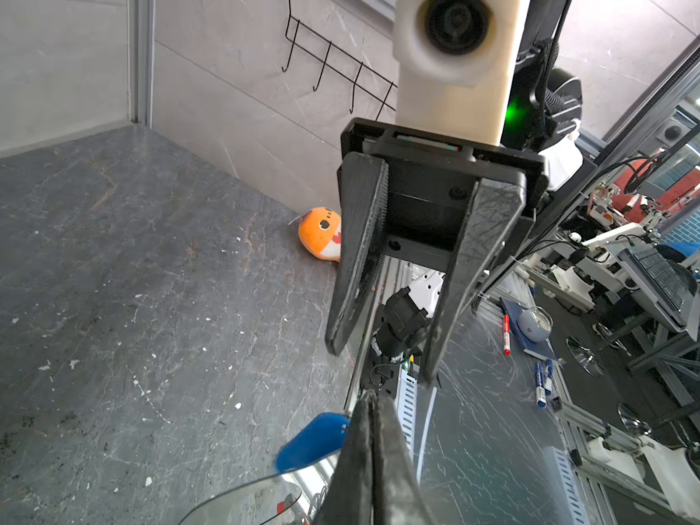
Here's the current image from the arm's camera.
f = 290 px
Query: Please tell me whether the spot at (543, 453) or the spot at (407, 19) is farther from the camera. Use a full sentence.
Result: Between the spot at (543, 453) and the spot at (407, 19), the object deeper in the scene is the spot at (543, 453).
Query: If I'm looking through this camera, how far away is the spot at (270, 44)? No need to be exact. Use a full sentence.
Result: Looking through the camera, the spot at (270, 44) is about 65 centimeters away.
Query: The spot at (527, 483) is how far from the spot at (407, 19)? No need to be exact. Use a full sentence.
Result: The 3D distance between the spot at (407, 19) and the spot at (527, 483) comes to 71 centimeters.
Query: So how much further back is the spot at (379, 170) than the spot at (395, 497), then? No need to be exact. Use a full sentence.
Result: The front-to-back separation from the spot at (395, 497) back to the spot at (379, 170) is 6 centimeters.
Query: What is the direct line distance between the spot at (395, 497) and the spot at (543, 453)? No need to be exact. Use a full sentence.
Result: The distance separating the spot at (395, 497) and the spot at (543, 453) is roughly 74 centimeters.
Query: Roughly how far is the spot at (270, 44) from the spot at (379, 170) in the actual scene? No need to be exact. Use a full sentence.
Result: The segment joining the spot at (270, 44) and the spot at (379, 170) has a length of 70 centimeters.
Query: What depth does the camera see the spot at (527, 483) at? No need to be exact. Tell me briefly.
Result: The depth of the spot at (527, 483) is 54 centimeters.
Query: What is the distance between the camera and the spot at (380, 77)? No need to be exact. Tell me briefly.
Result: The spot at (380, 77) is at a depth of 62 centimeters.
